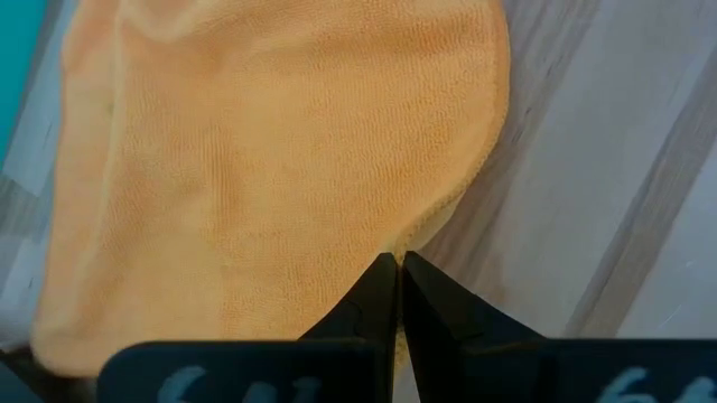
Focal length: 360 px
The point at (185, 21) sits 161 mm from the camera.
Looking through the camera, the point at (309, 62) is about 156 mm away.
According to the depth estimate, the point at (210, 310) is 175 mm from the camera.
